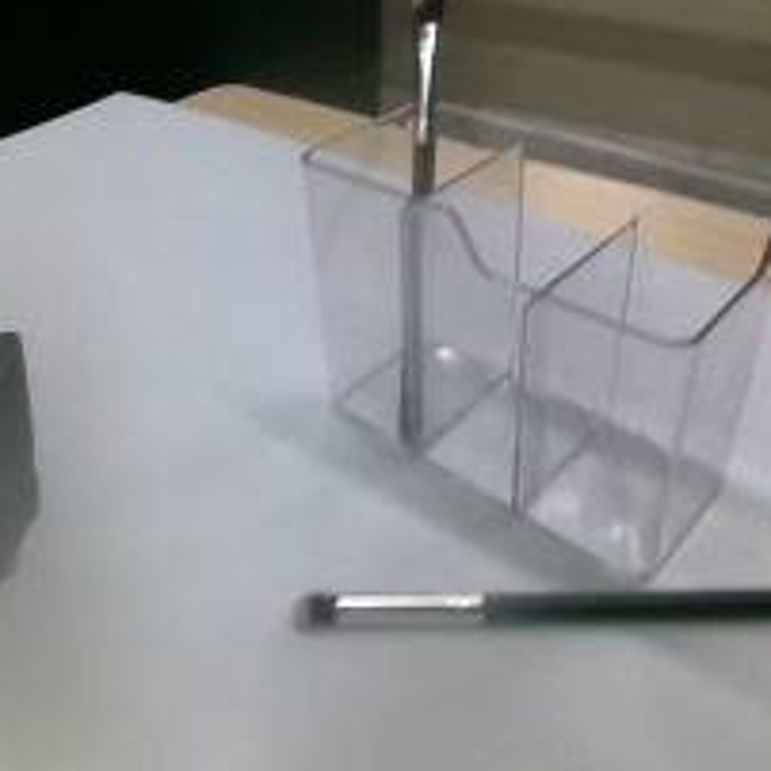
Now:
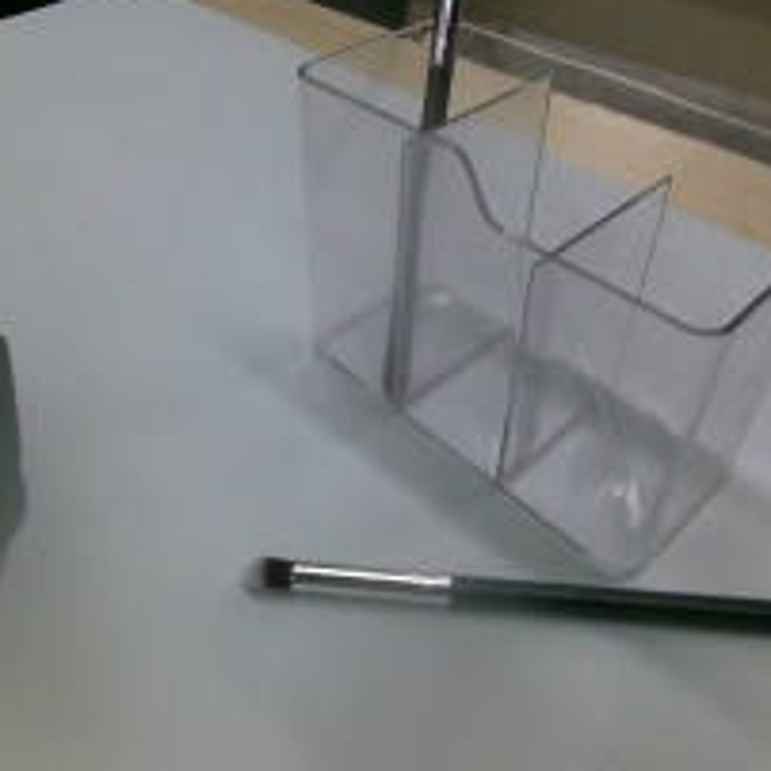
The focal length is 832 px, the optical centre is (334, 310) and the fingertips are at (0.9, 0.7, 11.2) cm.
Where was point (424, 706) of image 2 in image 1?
[469, 713]
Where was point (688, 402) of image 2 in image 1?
[672, 412]
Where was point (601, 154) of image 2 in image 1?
[572, 209]
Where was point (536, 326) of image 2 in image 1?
[532, 363]
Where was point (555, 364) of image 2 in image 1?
[554, 400]
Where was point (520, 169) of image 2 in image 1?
[505, 226]
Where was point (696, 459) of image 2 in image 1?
[689, 470]
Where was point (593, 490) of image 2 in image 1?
[602, 507]
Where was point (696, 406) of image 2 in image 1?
[679, 414]
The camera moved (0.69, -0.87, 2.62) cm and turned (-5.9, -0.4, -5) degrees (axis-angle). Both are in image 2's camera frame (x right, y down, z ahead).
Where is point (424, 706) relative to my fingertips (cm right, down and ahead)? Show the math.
Same point in image 1: (469, 713)
Lens distortion: small
With the camera's turn undone = (469, 713) rotated by (5.9, 0.4, 5) degrees = (438, 622)
Parallax in y = 622 − 706 = -84 px
Pixels from centre = 622 − 310 = 312 px
Depth = (focal length × move down − pixels from centre × move ahead) / parallax = (832 × (-0.87) − 312 × 2.62) / (-84) = (-723.84 − 817.44) / (-84) = -1541.28 / (-84) = 18.3 cm
Right of the camera = (x − centre x) × depth / focal length = (424 − 334) × 18.3 / 832 = 2.0 cm
Down from the camera = (y − centre y) × depth / focal length = (706 − 310) × 18.3 / 832 = 8.7 cm
Offset = (right, down, depth) − fingertips = (2.0, 8.7, 18.3) − (0.9, 0.7, 11.2) = (1.1, 8.0, 7.1) cm
Would the fingertips close on that exact spot? no
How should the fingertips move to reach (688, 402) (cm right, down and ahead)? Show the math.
Same point in image 1: (672, 412)
Lens distortion: small
With the camera's turn undone = (672, 412) rotated by (5.9, 0.4, 5) degrees = (669, 355)
Parallax in y = 355 − 402 = -47 px
Pixels from centre = 355 − 310 = 45 px
Depth = (focal length × move down − pixels from centre × move ahead) / parallax = (832 × (-0.87) − 45 × 2.62) / (-47) = (-723.84 − 117.9) / (-47) = -841.74 / (-47) = 17.9 cm
Right of the camera = (x − centre x) × depth / focal length = (688 − 334) × 17.9 / 832 = 7.6 cm
Down from the camera = (y − centre y) × depth / focal length = (402 − 310) × 17.9 / 832 = 2.0 cm
Offset = (right, down, depth) − fingertips = (7.6, 2.0, 17.9) − (0.9, 0.7, 11.2) = (6.7, 1.3, 6.7) cm
Would the fingertips close on that exact spot? no
